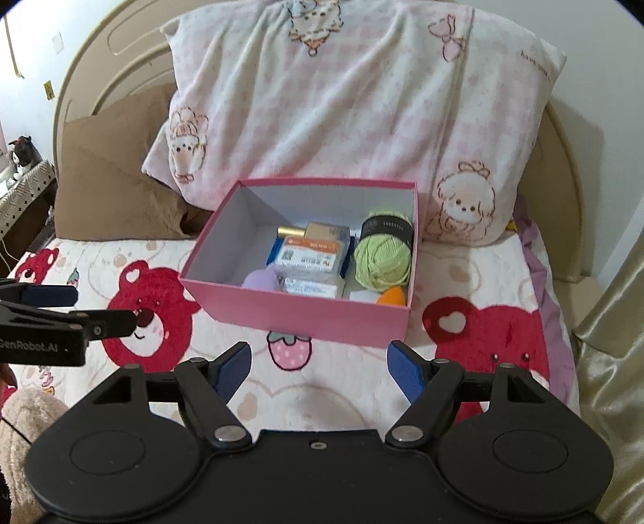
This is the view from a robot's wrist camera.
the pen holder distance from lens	Not in view.
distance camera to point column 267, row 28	13 inches.
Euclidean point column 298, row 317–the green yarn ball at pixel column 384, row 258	5 inches.
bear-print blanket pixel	column 483, row 282
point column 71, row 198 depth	23 inches.
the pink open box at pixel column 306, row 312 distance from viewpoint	13 inches.
